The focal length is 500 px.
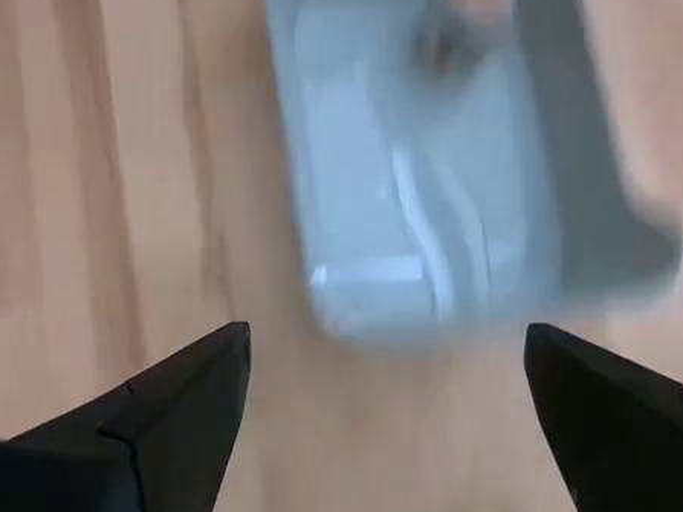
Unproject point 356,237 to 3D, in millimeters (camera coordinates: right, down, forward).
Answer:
(8, -9, 254)

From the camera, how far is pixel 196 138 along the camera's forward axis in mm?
260

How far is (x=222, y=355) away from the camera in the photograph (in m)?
0.09

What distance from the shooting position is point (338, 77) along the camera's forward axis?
0.865 ft

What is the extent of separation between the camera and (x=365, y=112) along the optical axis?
0.26 meters

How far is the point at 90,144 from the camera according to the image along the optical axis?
25.8 centimetres

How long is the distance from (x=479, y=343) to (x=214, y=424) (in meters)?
0.19

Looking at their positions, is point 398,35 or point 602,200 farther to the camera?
point 398,35

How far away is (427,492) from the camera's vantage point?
0.790ft

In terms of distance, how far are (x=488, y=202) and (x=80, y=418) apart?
22.9cm

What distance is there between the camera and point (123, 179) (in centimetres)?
25.6

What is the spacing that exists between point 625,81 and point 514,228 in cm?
10.5

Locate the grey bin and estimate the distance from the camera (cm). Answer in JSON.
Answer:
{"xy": [460, 161], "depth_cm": 26.1}

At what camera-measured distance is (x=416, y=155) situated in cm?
26.0

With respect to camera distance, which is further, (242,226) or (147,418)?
(242,226)

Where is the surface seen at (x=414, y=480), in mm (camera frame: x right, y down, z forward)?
(36, 110, 241)

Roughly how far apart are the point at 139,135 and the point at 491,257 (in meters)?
0.19

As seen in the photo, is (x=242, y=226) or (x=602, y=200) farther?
(x=242, y=226)
